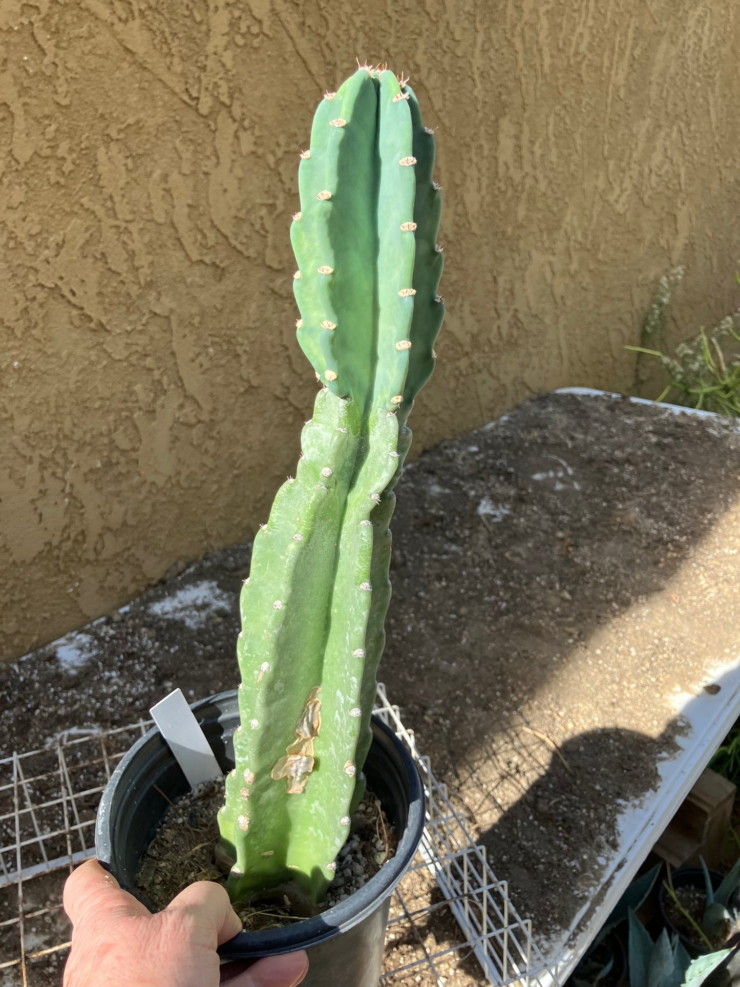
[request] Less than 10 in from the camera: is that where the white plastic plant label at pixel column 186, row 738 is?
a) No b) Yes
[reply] a) No
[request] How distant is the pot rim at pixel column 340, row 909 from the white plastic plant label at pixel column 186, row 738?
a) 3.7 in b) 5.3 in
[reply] b) 5.3 in
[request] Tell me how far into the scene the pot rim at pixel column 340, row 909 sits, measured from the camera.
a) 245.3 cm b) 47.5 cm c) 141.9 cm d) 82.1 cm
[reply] b) 47.5 cm
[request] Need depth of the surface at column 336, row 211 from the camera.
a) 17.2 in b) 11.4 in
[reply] a) 17.2 in
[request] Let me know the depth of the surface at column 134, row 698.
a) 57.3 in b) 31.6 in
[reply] b) 31.6 in
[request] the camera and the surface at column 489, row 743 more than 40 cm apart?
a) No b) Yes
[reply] b) Yes
